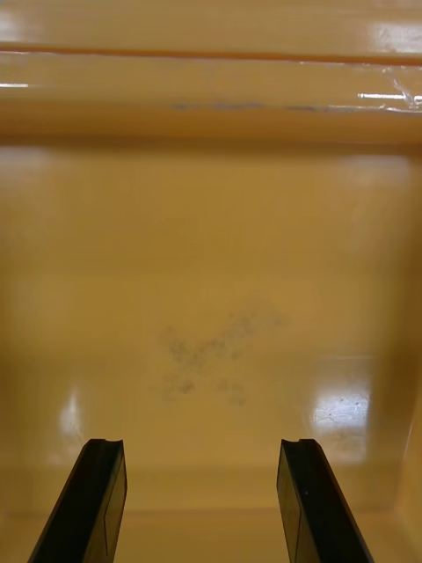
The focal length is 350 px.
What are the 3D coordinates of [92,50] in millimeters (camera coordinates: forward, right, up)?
(120, -39, 80)

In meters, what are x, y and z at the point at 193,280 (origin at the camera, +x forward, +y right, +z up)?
(0.212, -0.006, 0.001)

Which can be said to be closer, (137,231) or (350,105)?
(350,105)

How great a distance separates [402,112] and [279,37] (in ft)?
0.177

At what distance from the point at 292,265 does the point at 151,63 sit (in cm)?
13.4

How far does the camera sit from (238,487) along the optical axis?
258 millimetres

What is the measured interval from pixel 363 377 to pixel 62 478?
0.226 m

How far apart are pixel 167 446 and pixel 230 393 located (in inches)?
2.40

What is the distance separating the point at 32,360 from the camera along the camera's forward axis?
0.223m

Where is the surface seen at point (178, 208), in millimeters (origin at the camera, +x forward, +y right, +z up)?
(201, -14, 42)

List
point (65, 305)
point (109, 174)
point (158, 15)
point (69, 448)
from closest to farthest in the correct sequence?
point (158, 15)
point (109, 174)
point (65, 305)
point (69, 448)

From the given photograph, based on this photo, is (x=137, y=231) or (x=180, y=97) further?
(x=137, y=231)

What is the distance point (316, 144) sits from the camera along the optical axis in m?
0.194

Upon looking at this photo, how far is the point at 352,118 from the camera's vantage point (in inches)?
5.33

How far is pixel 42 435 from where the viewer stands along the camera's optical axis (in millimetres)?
239

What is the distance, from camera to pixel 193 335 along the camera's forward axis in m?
0.223

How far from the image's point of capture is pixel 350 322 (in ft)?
0.737

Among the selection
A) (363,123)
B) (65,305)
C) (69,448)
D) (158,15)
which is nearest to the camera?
(158,15)

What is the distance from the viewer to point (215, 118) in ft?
0.471

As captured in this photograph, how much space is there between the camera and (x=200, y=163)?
0.194 metres

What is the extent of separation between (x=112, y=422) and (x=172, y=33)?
0.225m

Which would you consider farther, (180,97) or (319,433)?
(319,433)

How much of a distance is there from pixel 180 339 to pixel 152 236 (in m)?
0.068
